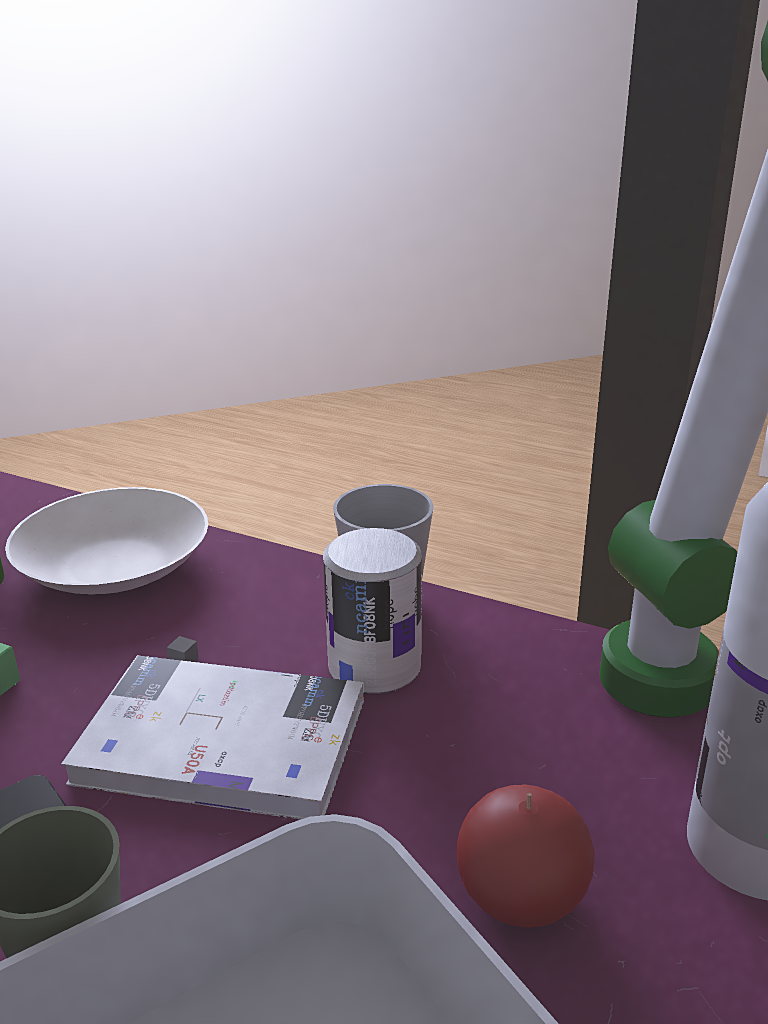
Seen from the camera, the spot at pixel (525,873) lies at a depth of 53.3 centimeters.
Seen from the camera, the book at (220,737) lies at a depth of 68.9 centimeters.
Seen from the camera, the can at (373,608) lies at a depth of 71.6 centimeters.
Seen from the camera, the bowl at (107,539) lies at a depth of 96.6 centimeters.
